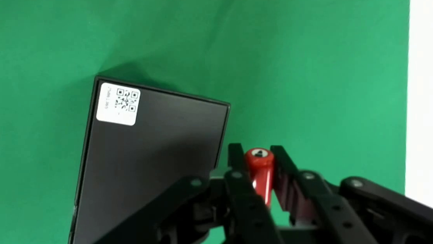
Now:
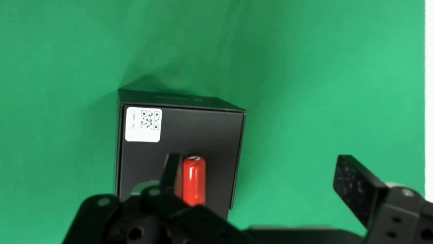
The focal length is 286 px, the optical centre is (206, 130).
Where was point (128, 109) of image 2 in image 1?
[103, 84]
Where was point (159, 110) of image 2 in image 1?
[138, 91]
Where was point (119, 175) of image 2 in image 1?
[85, 158]
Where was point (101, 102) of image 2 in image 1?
[76, 85]
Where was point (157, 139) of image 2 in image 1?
[132, 122]
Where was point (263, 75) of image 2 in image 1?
[250, 78]
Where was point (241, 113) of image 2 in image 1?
[225, 106]
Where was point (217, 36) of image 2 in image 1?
[206, 32]
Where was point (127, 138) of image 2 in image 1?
[98, 117]
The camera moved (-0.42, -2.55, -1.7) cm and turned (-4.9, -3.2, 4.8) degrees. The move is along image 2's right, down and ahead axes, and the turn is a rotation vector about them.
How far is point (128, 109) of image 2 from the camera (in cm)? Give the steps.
In image 1: (103, 84)
Lens distortion: small
Corrected for the turn = (103, 84) rotated by (4.9, 3.2, -4.8) degrees = (115, 68)
Parallax in y = 68 - 109 = -41 px
Pixels from centre = 68 - 130 = -62 px
Depth = (focal length * move down - pixels from centre * move ahead) / parallax = (286 * (-2.55) - (-62) * (-1.7)) / (-41) = (-729.3 - 105.4) / (-41) = -834.7 / (-41) = 20.4 cm
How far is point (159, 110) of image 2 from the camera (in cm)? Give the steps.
In image 1: (138, 91)
Lens distortion: small
Corrected for the turn = (138, 91) rotated by (4.9, 3.2, -4.8) degrees = (150, 72)
Parallax in y = 72 - 110 = -38 px
Pixels from centre = 72 - 130 = -58 px
Depth = (focal length * move down - pixels from centre * move ahead) / parallax = (286 * (-2.55) - (-58) * (-1.7)) / (-38) = (-729.3 - 98.6) / (-38) = -827.9 / (-38) = 21.8 cm
